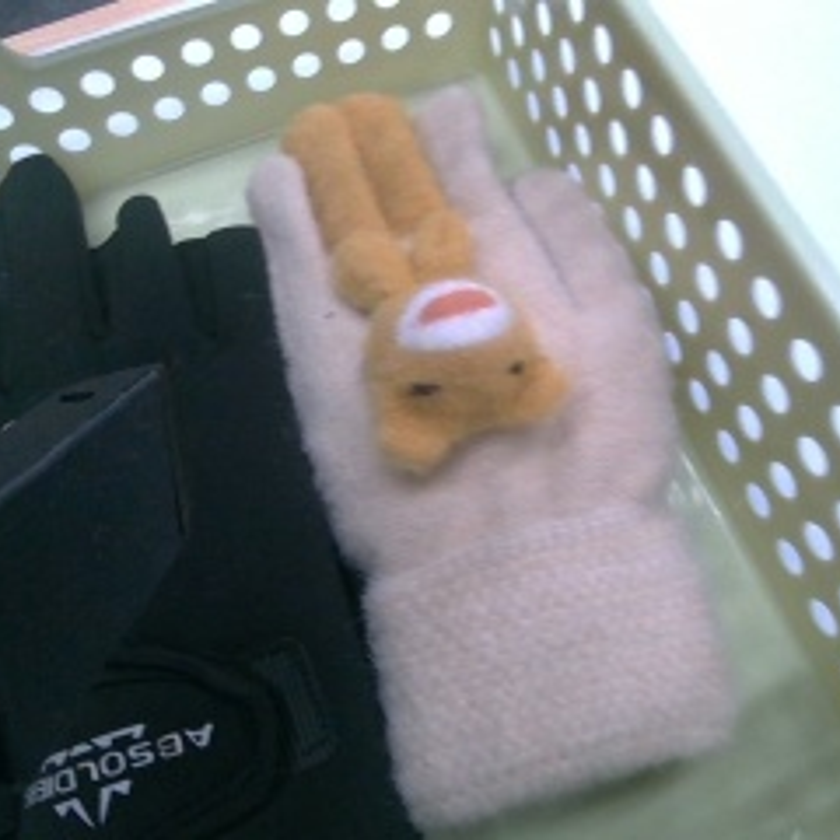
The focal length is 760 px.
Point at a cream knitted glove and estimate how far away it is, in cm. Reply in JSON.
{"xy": [547, 645], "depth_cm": 15.1}
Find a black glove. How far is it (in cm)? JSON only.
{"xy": [222, 743], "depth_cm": 14.9}
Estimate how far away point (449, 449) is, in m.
0.162
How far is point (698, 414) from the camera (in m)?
0.197
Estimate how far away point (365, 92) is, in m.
0.255
